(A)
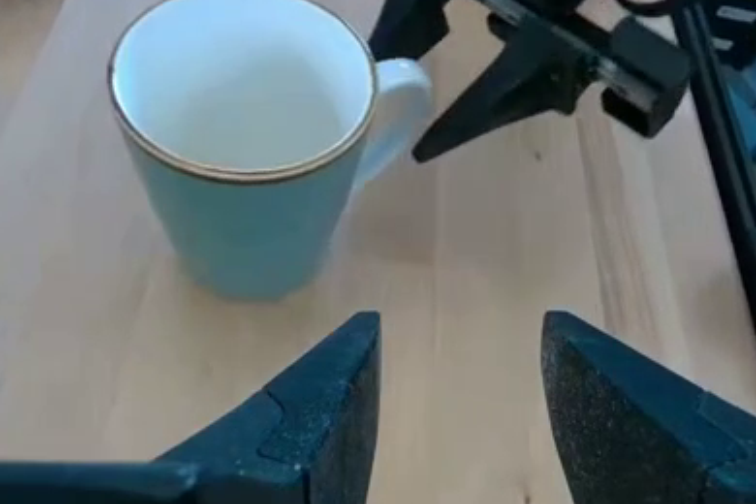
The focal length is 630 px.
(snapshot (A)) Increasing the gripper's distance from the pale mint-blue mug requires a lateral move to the right.
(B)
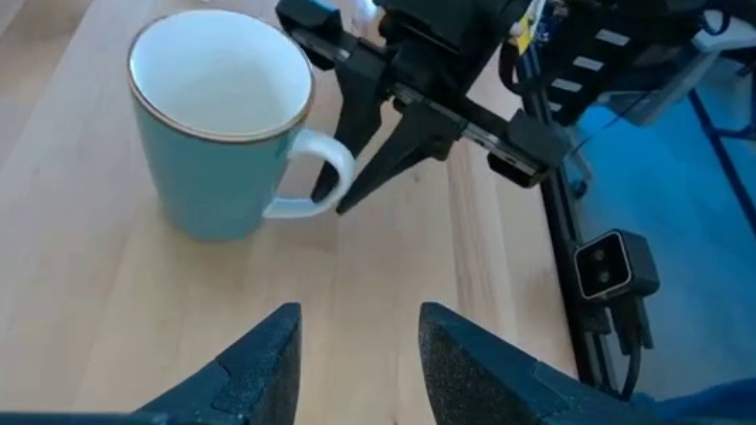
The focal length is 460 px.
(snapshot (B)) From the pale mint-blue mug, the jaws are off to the right as seen in the photo.
